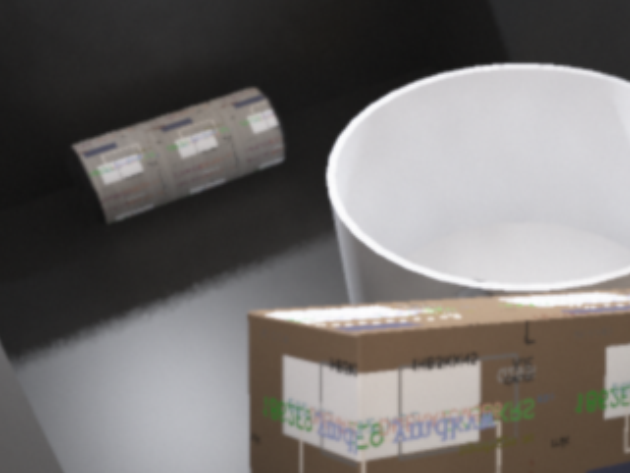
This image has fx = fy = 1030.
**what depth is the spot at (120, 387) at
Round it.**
60 cm

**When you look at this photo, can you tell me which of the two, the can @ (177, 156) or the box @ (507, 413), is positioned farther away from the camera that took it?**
the can

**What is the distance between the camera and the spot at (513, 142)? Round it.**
63 cm

